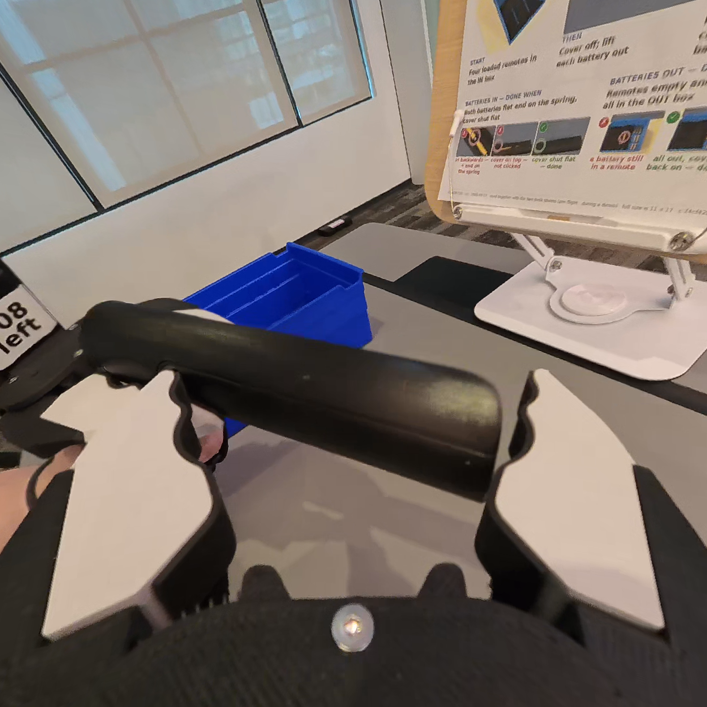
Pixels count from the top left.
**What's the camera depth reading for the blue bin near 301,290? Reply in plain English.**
The blue bin near 301,290 sits about 61.6 centimetres away.

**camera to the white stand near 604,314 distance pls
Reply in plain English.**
38.7 centimetres or so.

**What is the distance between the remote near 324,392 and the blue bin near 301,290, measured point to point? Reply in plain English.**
The distance is about 52.7 centimetres.

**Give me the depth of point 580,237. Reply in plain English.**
Its depth is about 28.2 centimetres.

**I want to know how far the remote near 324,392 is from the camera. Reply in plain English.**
I'd say 10.7 centimetres.

